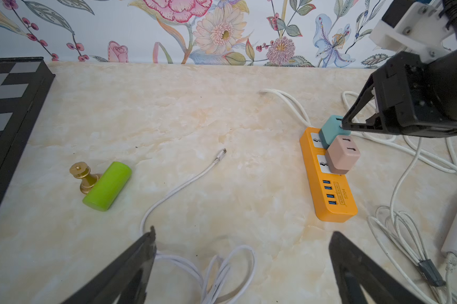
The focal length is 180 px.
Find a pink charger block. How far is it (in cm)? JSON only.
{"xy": [343, 153], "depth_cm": 25.5}
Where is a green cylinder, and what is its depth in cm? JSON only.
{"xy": [99, 199], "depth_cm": 21.8}
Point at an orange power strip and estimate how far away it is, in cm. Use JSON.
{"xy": [331, 191], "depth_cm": 26.4}
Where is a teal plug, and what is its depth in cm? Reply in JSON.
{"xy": [331, 130], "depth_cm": 29.7}
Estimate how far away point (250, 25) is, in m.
0.479
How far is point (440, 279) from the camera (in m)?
0.227
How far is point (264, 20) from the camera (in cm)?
47.6
